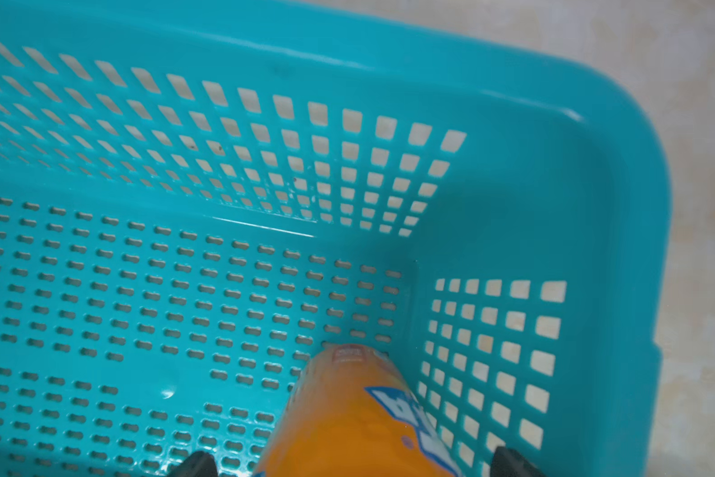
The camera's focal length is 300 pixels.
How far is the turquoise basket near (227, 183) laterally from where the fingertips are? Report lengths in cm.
6.7 left
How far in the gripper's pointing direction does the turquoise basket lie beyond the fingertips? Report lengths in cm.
9.6
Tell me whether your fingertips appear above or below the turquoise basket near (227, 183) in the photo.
Below
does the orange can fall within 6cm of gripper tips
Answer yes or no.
Yes
